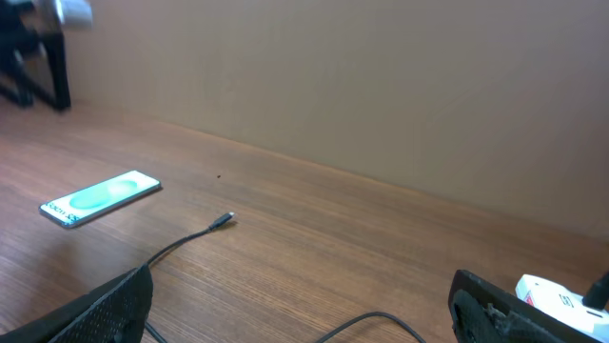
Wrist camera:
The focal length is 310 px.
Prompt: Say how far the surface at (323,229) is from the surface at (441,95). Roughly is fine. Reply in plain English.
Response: The real-world distance between the surface at (323,229) and the surface at (441,95) is approximately 312 mm.

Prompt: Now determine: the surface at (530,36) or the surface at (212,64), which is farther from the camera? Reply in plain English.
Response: Of the surface at (530,36) and the surface at (212,64), the more distant from the viewpoint is the surface at (212,64).

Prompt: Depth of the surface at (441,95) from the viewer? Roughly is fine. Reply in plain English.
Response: Along the camera's viewing axis, the surface at (441,95) is 534 mm out.

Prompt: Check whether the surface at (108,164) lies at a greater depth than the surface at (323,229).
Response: Yes

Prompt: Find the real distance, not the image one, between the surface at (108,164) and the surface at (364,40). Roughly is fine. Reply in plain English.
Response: The surface at (364,40) lies at a distance from the surface at (108,164) of about 509 mm.

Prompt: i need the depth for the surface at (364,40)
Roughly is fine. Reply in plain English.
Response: The image puts the surface at (364,40) at a depth of 550 mm.

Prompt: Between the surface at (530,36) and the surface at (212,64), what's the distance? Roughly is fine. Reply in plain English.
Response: The 3D distance between the surface at (530,36) and the surface at (212,64) comes to 588 mm.

